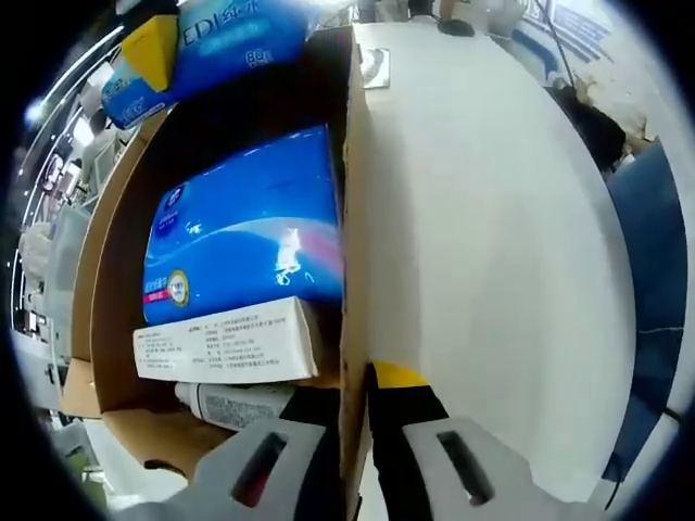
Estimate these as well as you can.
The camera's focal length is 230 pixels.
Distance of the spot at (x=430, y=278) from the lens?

The spot at (x=430, y=278) has a depth from the camera of 5.4 inches.

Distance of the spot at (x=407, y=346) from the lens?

The spot at (x=407, y=346) has a depth from the camera of 5.0 inches.

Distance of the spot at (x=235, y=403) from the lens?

The spot at (x=235, y=403) has a depth from the camera of 3.1 inches.

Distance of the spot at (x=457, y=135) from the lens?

The spot at (x=457, y=135) has a depth from the camera of 6.7 inches.

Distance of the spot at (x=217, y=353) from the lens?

The spot at (x=217, y=353) has a depth from the camera of 2.7 inches.

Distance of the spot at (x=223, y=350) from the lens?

The spot at (x=223, y=350) has a depth from the camera of 2.7 inches.

